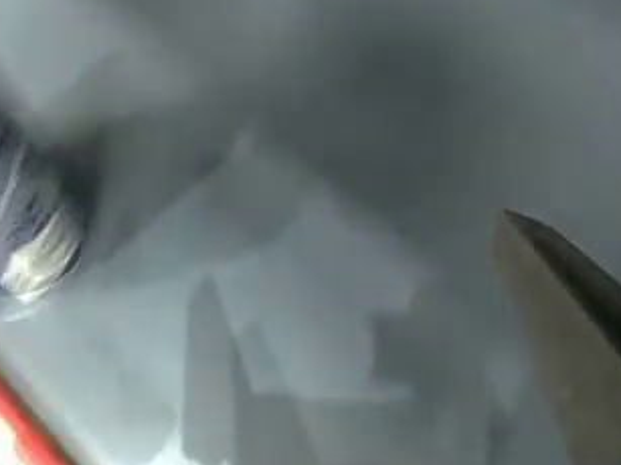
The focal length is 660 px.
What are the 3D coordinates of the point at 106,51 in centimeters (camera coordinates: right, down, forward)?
(-9.4, -8.4, 29.5)

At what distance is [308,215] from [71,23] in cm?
14.6

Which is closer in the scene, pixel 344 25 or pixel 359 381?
pixel 359 381

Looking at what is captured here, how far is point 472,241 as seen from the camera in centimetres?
27.6

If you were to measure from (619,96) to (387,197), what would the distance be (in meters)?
0.110

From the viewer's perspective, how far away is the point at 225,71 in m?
0.297

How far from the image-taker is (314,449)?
23.9 cm

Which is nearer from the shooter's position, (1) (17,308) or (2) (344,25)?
(1) (17,308)

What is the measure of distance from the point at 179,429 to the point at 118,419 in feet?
0.076

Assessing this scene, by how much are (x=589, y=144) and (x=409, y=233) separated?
86mm

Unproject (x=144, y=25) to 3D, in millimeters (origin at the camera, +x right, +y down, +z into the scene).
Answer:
(-78, -97, 302)

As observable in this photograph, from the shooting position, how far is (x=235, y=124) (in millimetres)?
287

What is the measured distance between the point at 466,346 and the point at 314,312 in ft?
0.187

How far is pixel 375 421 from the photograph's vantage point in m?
0.245

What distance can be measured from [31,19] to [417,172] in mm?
191

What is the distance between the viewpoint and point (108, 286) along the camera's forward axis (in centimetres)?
25.4

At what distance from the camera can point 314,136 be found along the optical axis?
0.946 ft

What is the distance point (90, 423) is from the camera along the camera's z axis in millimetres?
234

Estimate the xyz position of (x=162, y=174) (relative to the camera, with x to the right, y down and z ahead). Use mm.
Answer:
(-63, -24, 274)

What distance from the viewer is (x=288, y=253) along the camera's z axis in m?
0.267
